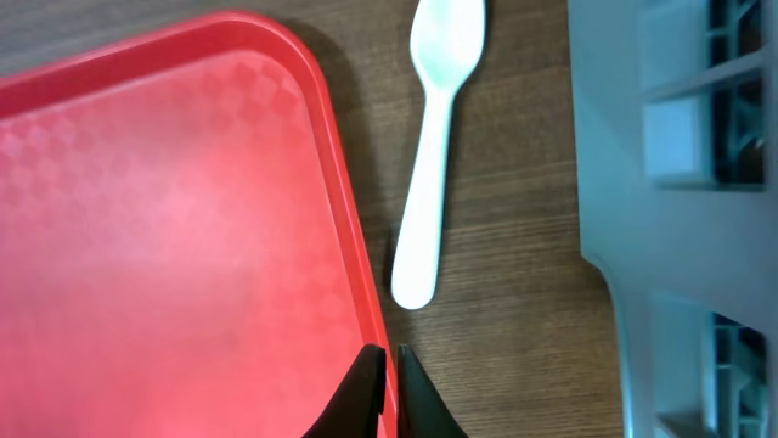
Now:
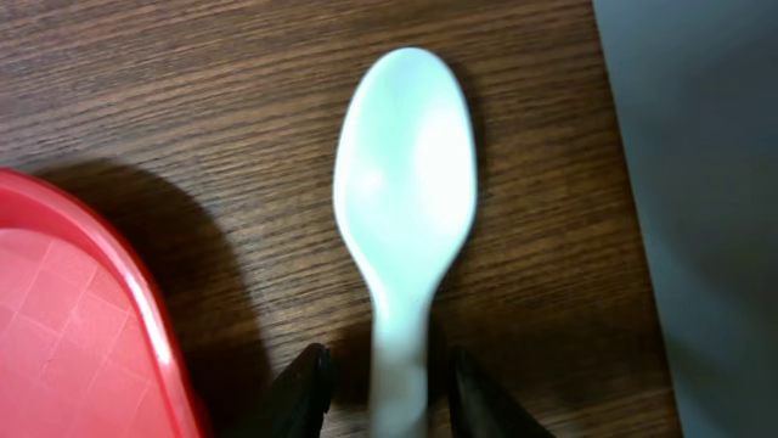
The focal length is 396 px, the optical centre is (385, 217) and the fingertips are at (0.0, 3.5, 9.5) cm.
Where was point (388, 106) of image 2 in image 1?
out of view
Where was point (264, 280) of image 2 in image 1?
[368, 89]
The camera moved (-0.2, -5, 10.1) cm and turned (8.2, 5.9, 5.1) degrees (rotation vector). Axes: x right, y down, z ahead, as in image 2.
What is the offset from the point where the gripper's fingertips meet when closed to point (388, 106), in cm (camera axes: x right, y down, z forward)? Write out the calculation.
In image 1: out of view, so can't triangulate
Depth ≈ 9.4 cm
Right of the camera = (x - centre x) * depth / focal length = (388 - 385) * 9.4 / 396 = 0.1 cm
Down from the camera = (y - centre y) * depth / focal length = (106 - 217) * 9.4 / 396 = -2.6 cm
Offset = (right, down, depth) - fingertips = (0.1, -2.6, 9.4) - (0.0, 3.5, 9.5) = (0.1, -6.1, -0.1) cm
Would the fingertips close on that exact spot? no
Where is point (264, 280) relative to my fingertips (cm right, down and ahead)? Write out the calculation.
In image 1: (368, 89)
Lens distortion: small
Without the rotation = (368, 89) rotated by (-8.2, -5.9, -5.1) degrees = (319, 152)
Parallax in y = 152 - 280 = -128 px
Pixels from centre = 152 - 217 = -65 px
Depth = (focal length * move down - pixels from centre * move ahead) / parallax = (396 * (-5) - (-65) * 10.1) / (-128) = (-1980 - (-656.5)) / (-128) = -1323.5 / (-128) = 10.3 cm
Right of the camera = (x - centre x) * depth / focal length = (264 - 385) * 10.3 / 396 = -3.1 cm
Down from the camera = (y - centre y) * depth / focal length = (280 - 217) * 10.3 / 396 = 1.6 cm
Offset = (right, down, depth) - fingertips = (-3.1, 1.6, 10.3) - (0.0, 3.5, 9.5) = (-3.1, -1.9, 0.8) cm
Would the fingertips close on that exact spot? maybe
